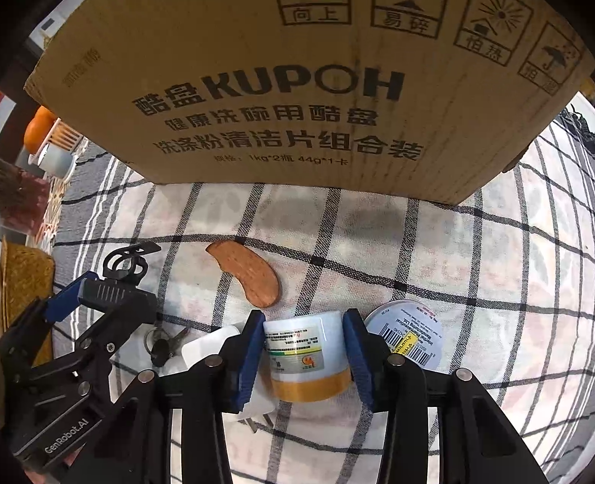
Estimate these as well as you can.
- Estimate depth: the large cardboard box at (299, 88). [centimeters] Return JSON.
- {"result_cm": 6.5}
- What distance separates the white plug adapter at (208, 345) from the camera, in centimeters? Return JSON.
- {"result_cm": 11.5}
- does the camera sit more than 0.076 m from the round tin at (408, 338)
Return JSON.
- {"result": true}
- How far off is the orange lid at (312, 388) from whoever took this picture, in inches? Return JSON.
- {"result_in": 3.7}
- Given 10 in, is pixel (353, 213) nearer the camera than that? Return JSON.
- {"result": true}
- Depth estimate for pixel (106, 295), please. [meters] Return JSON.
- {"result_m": 0.102}
